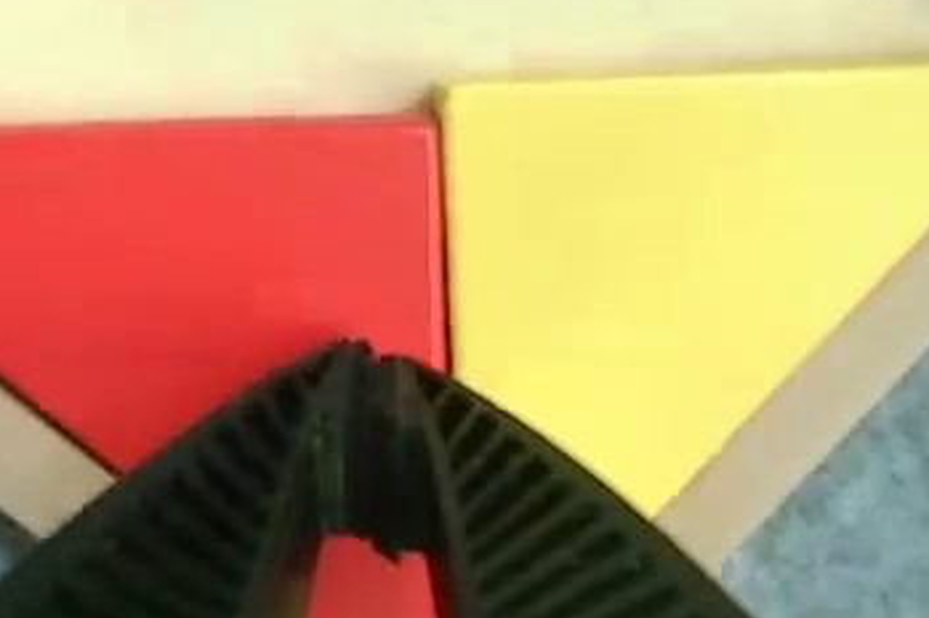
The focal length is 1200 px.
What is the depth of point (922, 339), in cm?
13.0
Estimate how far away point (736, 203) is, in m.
0.125
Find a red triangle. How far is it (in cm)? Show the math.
Position in the image: (131, 267)
Endpoints: (83, 127), (91, 452)
Size in the image = sqrt((91 - 83)^2 + (452 - 127)^2) = 325 px
True size: about 3.3 cm
Distance from the camera = focal length * true size / size in the image = 1200 * 3.3 / 325 = 12.2 cm
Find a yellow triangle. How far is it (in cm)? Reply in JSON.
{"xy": [664, 235], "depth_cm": 12.5}
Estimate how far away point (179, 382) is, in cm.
12.3
